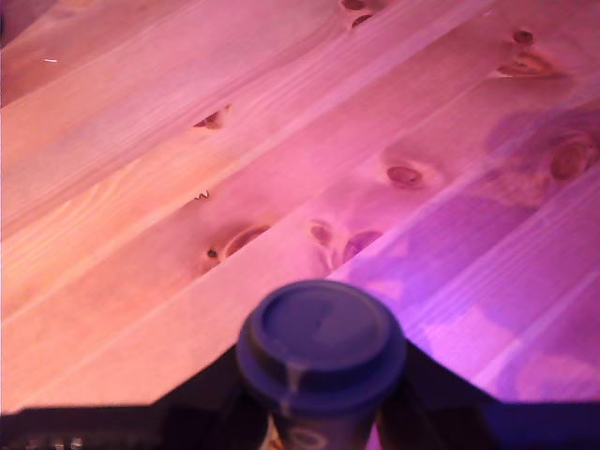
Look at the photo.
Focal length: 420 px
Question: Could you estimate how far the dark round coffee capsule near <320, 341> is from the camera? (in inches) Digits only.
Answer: 3.1

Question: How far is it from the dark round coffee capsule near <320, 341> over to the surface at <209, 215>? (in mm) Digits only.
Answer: 196

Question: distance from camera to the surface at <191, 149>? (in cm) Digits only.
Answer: 28.0

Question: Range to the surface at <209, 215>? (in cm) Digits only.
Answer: 26.4

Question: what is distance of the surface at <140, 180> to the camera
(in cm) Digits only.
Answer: 27.2

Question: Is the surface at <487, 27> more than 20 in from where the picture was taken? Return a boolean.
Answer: False

